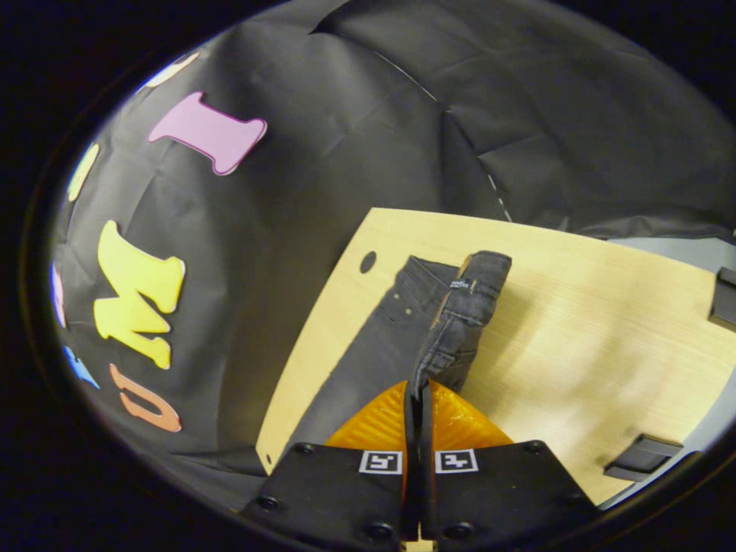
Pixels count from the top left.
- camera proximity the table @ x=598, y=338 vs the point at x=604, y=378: the point at x=604, y=378
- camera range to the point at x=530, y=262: 9.5 inches
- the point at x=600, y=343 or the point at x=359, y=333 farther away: the point at x=359, y=333
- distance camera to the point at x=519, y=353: 8.4 inches
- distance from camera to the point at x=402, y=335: 14.0 inches
